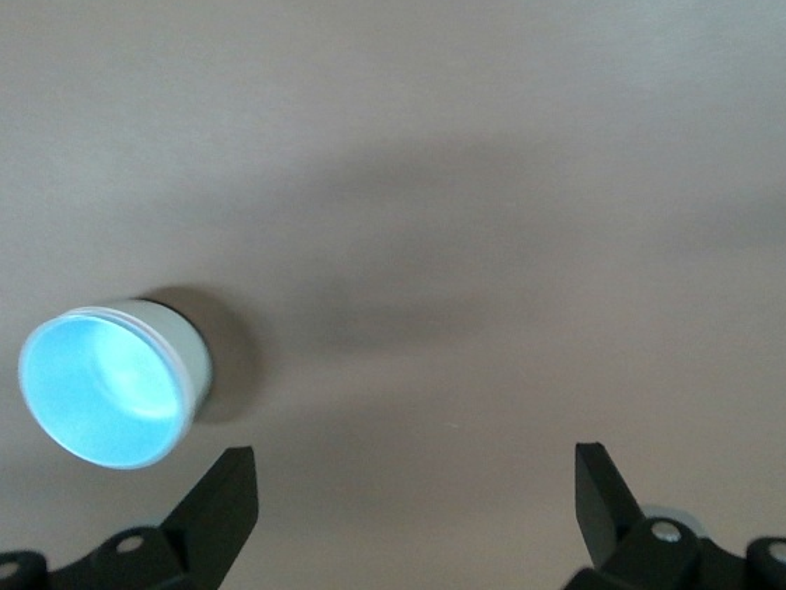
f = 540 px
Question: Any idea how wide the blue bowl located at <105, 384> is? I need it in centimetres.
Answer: about 11.6 cm

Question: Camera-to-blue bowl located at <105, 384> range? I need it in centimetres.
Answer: about 39.7 cm

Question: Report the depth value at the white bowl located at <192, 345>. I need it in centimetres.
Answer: about 39.2 cm

